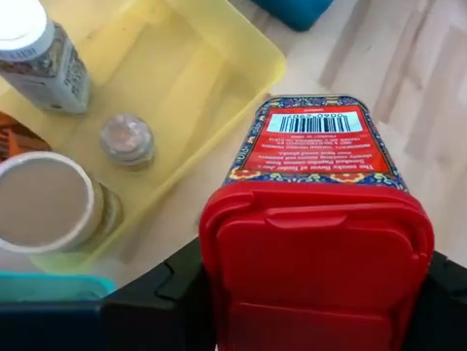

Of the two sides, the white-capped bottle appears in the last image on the left.
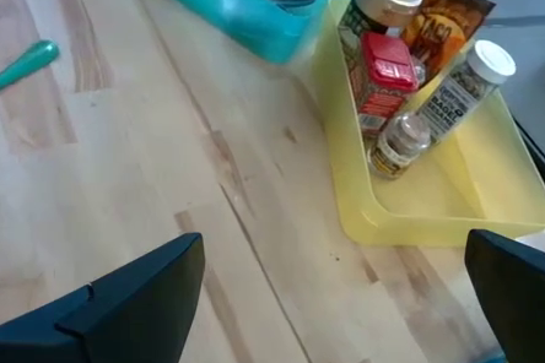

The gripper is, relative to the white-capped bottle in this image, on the left.
